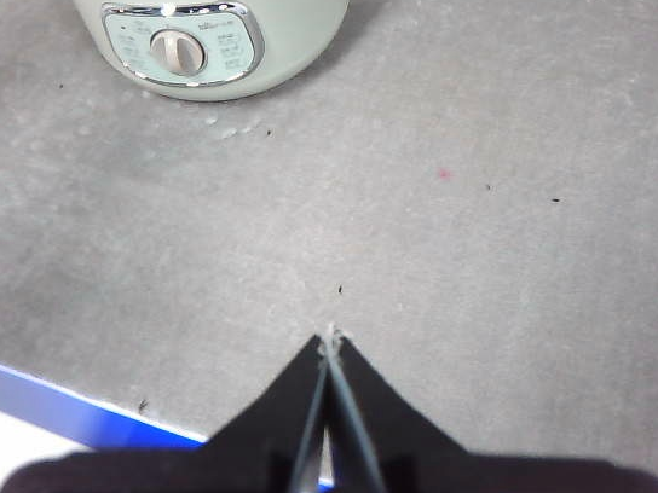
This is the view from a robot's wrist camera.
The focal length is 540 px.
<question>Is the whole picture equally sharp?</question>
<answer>No, the gripper in the foreground looks blurry while the appliance's panel and the specks on the surface are clearer.</answer>
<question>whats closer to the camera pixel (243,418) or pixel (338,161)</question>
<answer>Pixel (243,418).</answer>
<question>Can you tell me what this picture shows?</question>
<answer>A dark gripper reaches over a grey surface with a few small dark specks, with a pale green appliance with a control knob at the top and a blue strip along the lower left edge.</answer>
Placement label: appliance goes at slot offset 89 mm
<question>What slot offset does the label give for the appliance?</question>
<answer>89 mm</answer>
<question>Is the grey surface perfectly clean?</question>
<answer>No, it has several small dark specks and a small pinkish-red mark on it.</answer>
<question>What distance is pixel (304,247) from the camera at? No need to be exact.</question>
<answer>429 mm.</answer>
